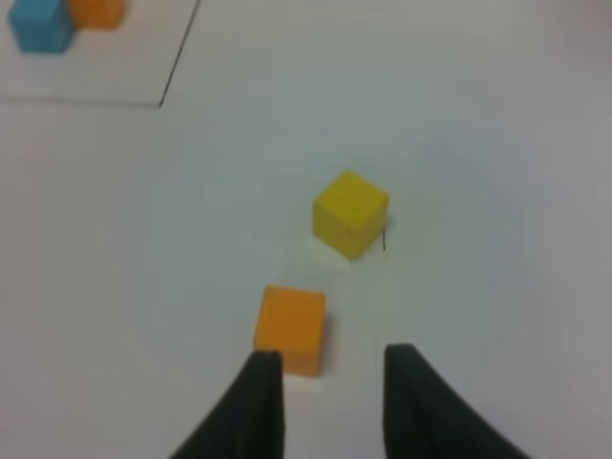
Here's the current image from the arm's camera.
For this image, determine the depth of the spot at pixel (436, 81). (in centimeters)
about 55.8 cm
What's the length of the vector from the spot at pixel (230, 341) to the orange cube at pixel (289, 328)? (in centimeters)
about 5.6 cm
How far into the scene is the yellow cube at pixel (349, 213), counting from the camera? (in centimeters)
about 40.9 cm
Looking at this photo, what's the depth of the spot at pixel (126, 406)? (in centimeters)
about 36.8 cm
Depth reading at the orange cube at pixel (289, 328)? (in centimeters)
about 35.9 cm
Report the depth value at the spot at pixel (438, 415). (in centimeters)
about 8.8 cm
